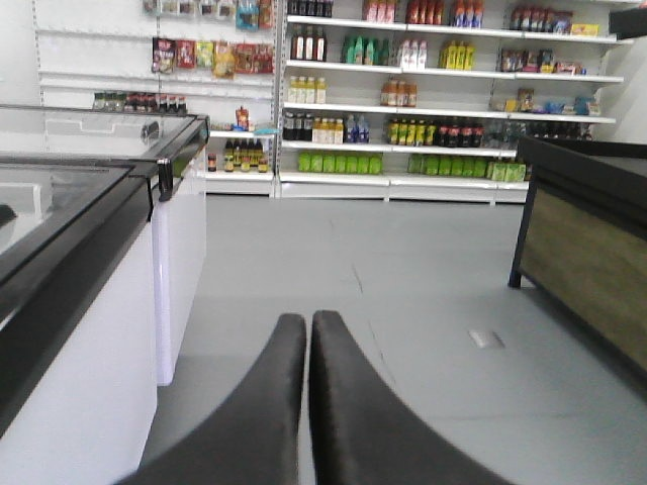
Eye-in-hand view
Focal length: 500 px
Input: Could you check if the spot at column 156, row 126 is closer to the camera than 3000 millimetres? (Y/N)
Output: Y.
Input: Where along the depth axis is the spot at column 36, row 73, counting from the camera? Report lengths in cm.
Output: 383.6 centimetres.
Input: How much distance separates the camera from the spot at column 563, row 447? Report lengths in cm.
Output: 149.6 centimetres.
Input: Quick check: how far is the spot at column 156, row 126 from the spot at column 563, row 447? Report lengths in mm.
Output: 1498 millimetres.
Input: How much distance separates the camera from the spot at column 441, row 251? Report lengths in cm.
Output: 300.7 centimetres.
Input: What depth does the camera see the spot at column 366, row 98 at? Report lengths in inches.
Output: 163.3 inches.
